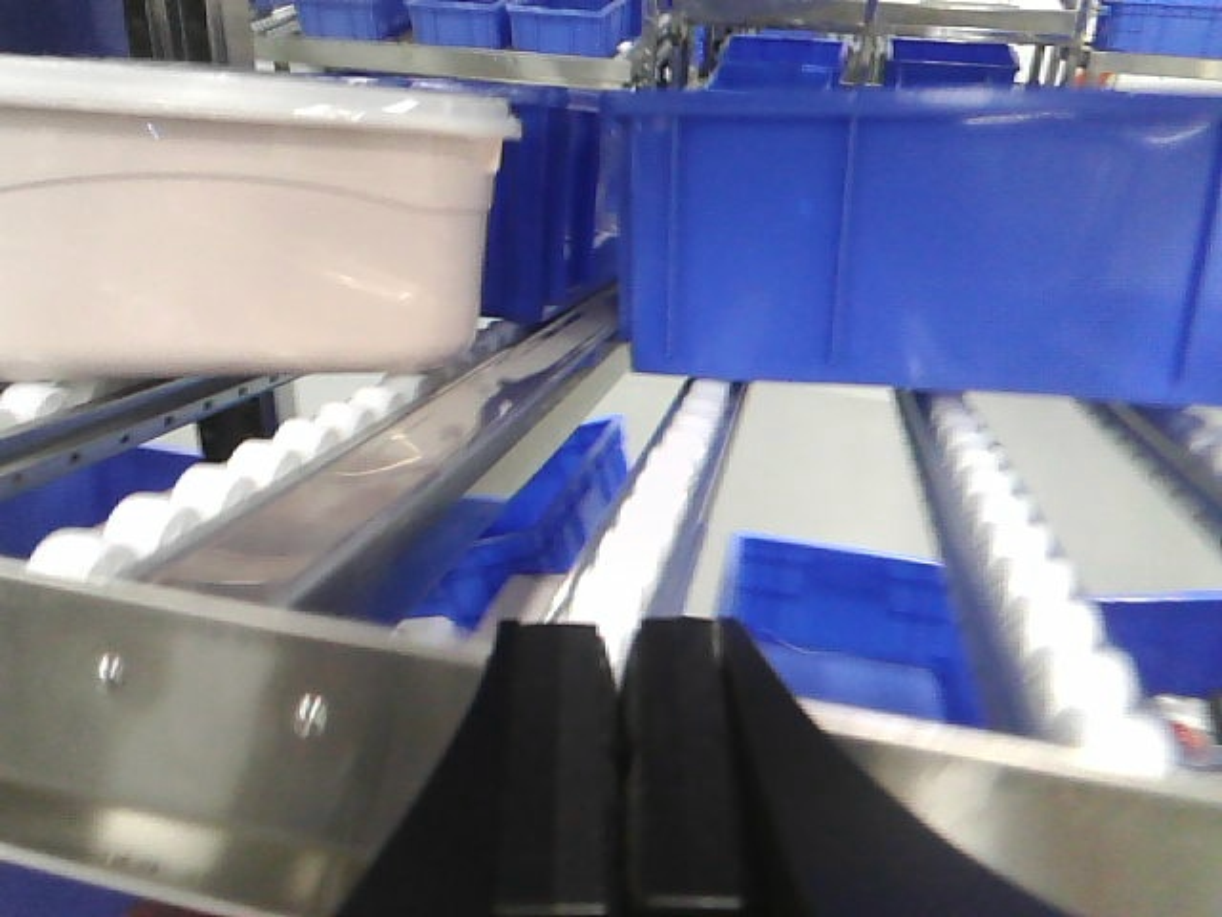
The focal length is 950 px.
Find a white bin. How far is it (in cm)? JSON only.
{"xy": [205, 220], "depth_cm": 46.5}
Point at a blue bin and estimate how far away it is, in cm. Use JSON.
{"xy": [898, 256], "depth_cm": 54.1}
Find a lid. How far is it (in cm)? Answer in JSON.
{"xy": [107, 86], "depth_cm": 42.0}
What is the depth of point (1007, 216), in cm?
52.1
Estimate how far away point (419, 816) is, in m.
0.079
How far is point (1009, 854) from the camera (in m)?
0.196
